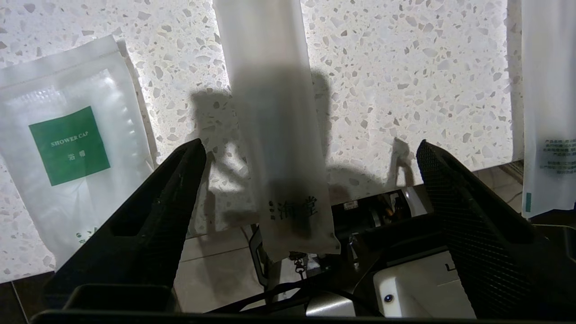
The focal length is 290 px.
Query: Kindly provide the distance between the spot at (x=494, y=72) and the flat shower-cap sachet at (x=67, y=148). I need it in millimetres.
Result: 207 mm
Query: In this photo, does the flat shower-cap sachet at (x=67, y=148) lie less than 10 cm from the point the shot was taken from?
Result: No
